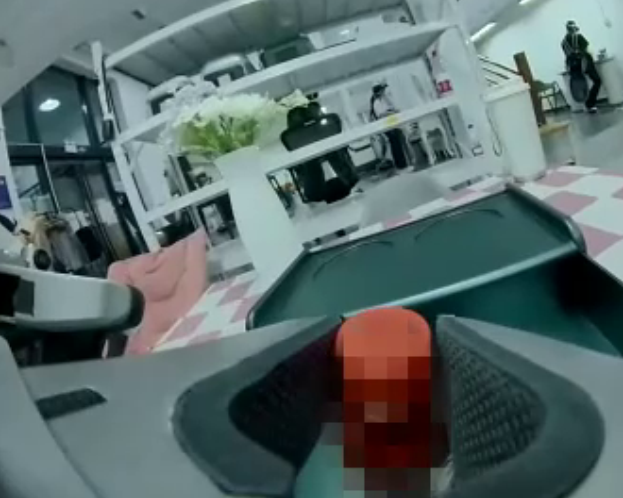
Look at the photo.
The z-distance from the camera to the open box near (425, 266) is 0.203 m.
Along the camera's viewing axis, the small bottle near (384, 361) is 0.105 m out.
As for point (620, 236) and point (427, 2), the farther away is point (427, 2).
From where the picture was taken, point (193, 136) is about 0.442 m away.
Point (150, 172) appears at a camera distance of 6.412 m.
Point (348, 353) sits 0.110 m from the camera.
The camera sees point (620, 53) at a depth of 1.812 m.
